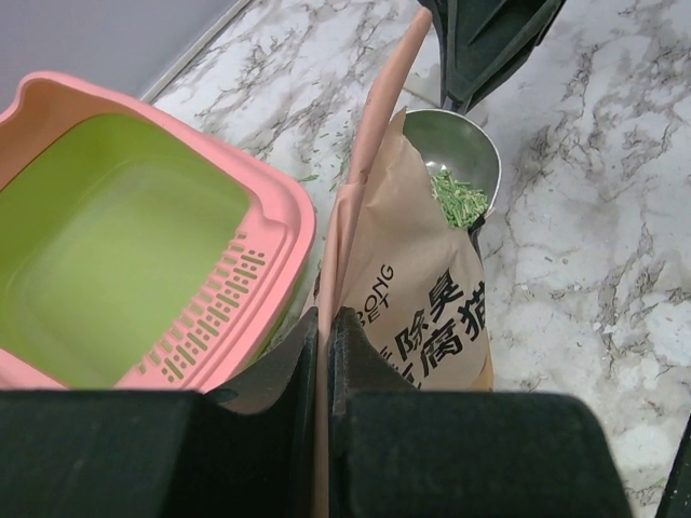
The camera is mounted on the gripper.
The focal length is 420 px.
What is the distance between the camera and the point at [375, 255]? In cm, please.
16.4 cm

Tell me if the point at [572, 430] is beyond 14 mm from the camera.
yes

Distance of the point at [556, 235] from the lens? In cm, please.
41.1 cm

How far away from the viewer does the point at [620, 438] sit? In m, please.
0.329 m

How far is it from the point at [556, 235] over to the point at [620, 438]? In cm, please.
18.5 cm

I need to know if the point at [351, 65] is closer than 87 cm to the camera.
yes

